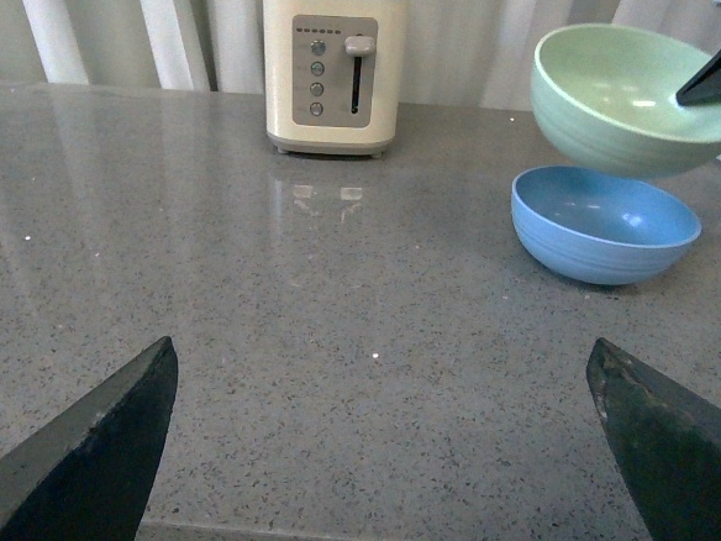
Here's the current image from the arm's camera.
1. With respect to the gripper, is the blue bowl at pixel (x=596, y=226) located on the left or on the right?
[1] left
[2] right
2
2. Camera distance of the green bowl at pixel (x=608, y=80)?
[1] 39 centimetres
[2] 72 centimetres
1
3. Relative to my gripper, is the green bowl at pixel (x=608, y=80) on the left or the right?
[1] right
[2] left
1
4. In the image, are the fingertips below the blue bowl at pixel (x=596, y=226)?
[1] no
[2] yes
2
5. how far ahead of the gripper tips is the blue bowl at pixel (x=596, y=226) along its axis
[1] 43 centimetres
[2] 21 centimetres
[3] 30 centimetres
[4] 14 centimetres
3
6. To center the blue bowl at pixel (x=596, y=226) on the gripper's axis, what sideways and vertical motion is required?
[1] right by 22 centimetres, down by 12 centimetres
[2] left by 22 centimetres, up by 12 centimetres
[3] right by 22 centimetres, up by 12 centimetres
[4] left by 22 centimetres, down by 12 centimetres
1
